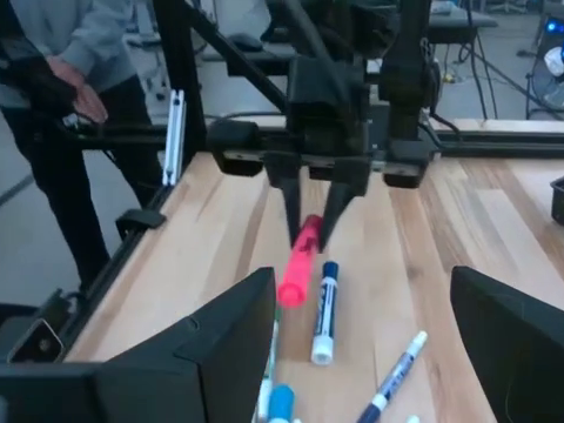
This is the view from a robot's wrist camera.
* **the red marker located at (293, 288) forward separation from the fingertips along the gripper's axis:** 108mm.
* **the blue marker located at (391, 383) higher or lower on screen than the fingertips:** Lower.
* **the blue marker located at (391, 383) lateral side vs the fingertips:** Right.
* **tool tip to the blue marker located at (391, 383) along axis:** 146mm.
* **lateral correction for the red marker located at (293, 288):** Left by 32mm.
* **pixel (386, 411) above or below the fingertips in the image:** Below.
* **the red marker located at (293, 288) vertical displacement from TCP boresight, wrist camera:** Down by 70mm.
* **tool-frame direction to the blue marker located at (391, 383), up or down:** Down.
